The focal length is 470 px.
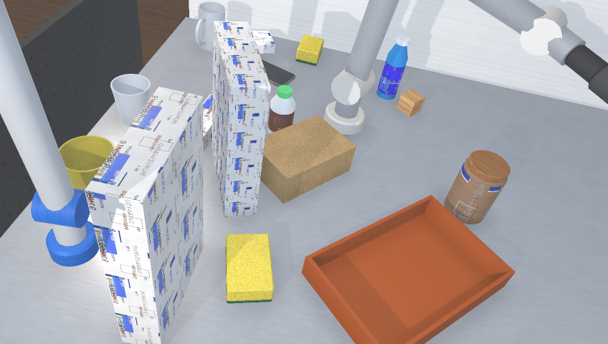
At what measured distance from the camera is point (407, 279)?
78.9 centimetres

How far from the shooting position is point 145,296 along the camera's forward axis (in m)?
0.555

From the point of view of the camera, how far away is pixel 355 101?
0.984 metres

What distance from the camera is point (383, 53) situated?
1.368m

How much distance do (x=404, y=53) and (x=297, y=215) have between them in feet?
1.629

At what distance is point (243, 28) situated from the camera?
2.518 ft

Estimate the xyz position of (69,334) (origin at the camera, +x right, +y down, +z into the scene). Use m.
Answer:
(-0.320, 0.222, 0.645)

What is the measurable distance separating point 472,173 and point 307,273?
1.133 feet

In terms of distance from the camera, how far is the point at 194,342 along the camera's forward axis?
26.07 inches

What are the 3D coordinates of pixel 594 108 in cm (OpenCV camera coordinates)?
(80.1, -17.5, 130.0)

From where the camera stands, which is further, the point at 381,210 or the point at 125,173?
the point at 381,210

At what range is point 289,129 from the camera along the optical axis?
0.930 meters

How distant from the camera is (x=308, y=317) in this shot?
71.6cm

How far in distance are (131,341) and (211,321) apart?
111mm

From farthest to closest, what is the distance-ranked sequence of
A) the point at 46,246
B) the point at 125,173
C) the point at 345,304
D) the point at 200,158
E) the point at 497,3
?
the point at 497,3 > the point at 46,246 > the point at 345,304 > the point at 200,158 > the point at 125,173

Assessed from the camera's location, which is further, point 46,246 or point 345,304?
point 46,246

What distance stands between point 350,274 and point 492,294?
24.4 cm

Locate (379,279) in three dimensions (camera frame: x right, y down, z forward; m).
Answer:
(0.126, 0.178, 0.782)

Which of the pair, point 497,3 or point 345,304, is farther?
point 497,3

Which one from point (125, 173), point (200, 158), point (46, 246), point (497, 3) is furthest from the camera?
point (497, 3)

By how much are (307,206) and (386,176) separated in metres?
0.195

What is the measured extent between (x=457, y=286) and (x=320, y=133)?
37.8 centimetres

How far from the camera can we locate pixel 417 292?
0.773 meters
